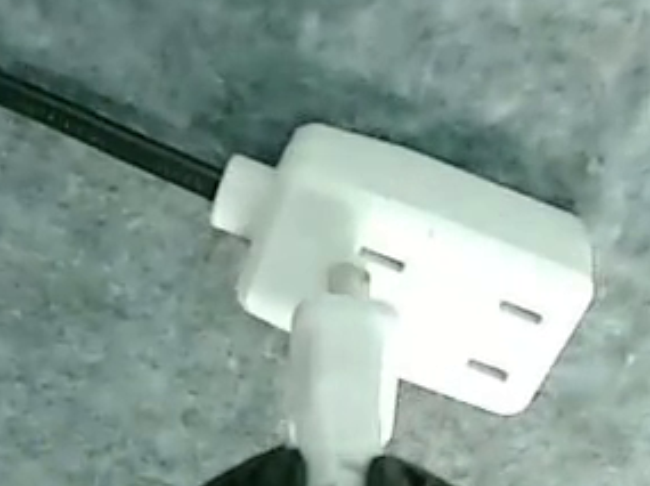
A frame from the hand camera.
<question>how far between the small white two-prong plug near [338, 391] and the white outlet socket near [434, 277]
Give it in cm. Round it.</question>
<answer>Roughly 3 cm in a straight line.</answer>
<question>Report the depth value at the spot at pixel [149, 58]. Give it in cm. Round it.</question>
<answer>The depth is 15 cm.</answer>
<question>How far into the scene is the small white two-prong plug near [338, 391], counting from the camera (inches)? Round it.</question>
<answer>Maybe 5 in.</answer>
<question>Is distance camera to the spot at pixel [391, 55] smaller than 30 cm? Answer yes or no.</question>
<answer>yes</answer>
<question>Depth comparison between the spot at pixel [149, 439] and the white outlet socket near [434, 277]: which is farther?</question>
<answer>That's the spot at pixel [149, 439].</answer>
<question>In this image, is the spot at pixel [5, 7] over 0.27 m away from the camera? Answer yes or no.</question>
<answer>no</answer>
